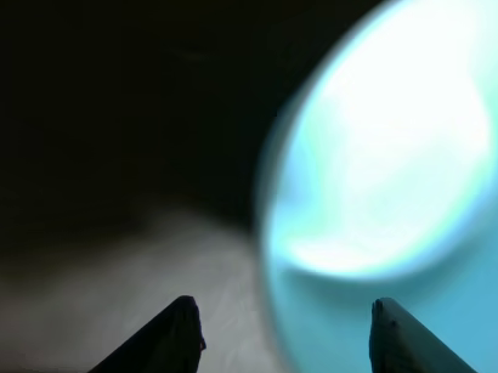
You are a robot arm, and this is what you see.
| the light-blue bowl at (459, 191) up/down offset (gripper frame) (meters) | up 0.003 |
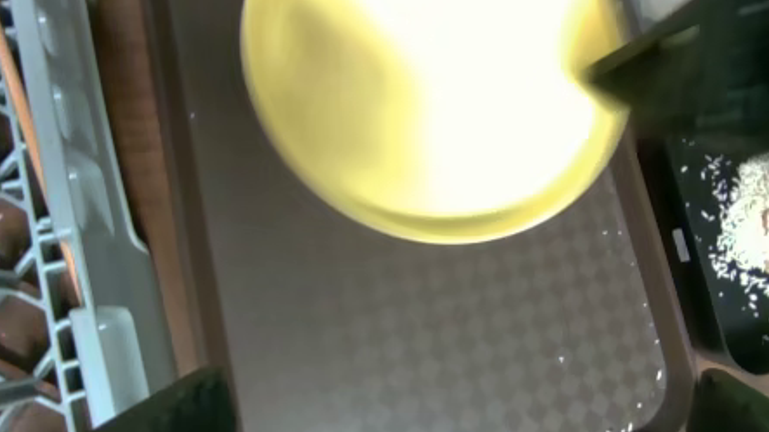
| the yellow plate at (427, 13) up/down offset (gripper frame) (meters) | up 0.031 |
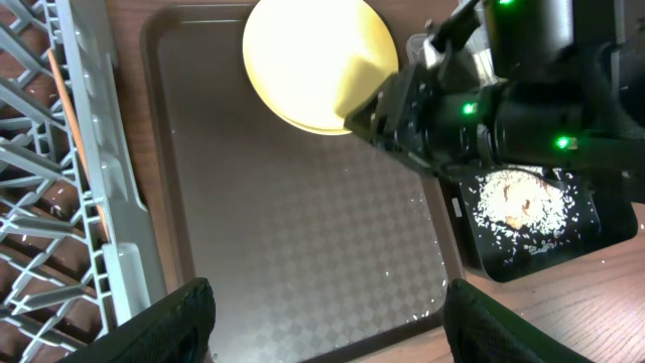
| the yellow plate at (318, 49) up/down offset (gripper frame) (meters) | up 0.041 |
